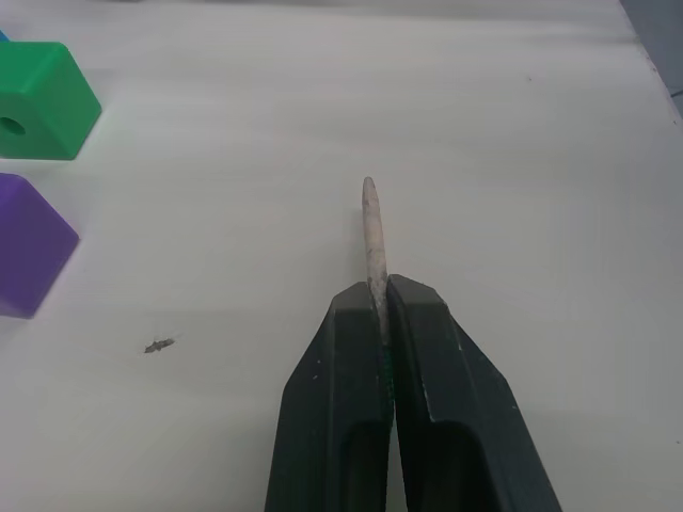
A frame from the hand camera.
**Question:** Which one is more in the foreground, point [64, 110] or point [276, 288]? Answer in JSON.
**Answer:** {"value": "point [276, 288]"}

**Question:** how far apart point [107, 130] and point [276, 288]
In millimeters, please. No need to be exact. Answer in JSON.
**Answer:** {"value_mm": 101}

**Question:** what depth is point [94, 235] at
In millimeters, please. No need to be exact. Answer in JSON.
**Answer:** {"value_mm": 131}

